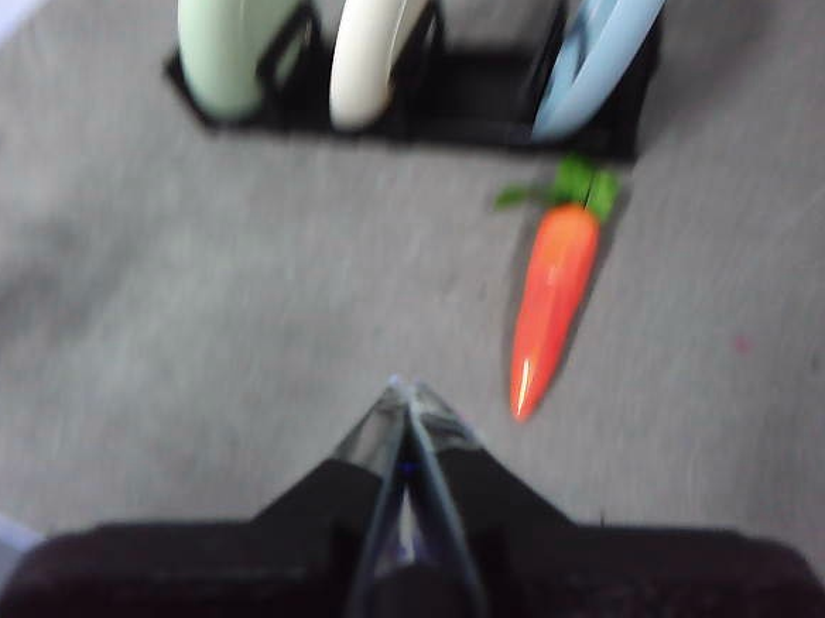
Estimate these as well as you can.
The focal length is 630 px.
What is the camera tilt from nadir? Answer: approx. 34°
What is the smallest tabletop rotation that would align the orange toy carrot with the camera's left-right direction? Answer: approx. 67°
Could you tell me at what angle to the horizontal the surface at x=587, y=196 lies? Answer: approx. 27°
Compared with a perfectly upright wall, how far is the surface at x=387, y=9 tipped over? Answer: approx. 14°
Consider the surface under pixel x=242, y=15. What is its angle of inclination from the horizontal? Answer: approx. 70°
